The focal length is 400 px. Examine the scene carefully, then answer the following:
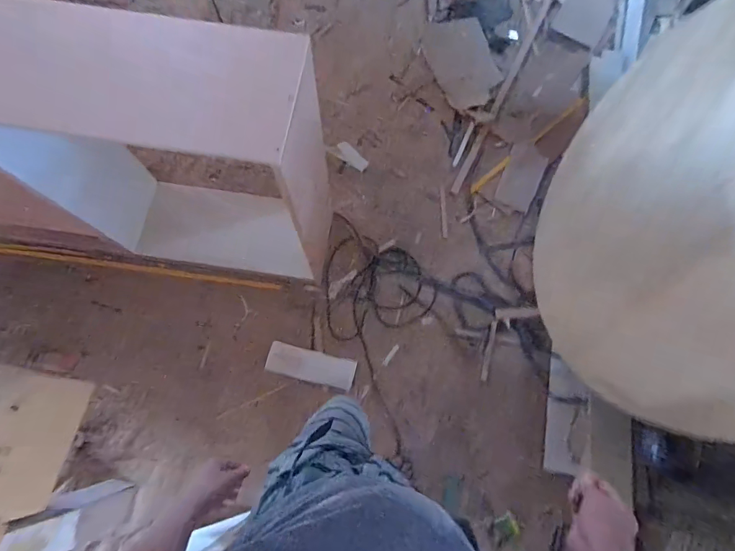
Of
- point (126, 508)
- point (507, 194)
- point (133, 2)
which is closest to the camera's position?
point (126, 508)

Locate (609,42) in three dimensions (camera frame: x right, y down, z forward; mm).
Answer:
(1085, -1043, 1801)

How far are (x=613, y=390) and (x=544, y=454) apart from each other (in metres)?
0.324

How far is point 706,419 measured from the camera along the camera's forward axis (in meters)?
1.124

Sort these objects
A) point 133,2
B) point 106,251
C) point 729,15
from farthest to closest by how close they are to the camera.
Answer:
1. point 133,2
2. point 106,251
3. point 729,15

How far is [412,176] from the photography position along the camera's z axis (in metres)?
1.659

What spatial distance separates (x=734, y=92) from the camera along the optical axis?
3.316 feet

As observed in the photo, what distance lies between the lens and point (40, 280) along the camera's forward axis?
1.332 m

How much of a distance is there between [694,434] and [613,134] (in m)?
0.966

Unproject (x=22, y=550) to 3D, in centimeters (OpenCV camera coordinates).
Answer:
(-70.4, 56.1, 81.3)

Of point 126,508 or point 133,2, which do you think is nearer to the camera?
point 126,508

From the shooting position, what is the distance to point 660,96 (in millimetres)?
1194

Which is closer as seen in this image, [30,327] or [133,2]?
[30,327]

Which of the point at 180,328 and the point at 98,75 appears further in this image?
the point at 180,328

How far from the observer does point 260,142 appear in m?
1.629

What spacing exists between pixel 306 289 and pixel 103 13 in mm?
969

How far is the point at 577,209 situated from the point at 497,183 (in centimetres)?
31.4

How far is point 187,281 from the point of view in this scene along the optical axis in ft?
4.766

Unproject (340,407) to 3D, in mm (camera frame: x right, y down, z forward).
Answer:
(-59, 290, 872)

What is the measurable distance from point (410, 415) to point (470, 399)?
0.223 meters

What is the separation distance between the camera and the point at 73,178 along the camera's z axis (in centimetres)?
120.2

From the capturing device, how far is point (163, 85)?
1.320 metres

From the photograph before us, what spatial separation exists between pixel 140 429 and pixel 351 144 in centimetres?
131.4
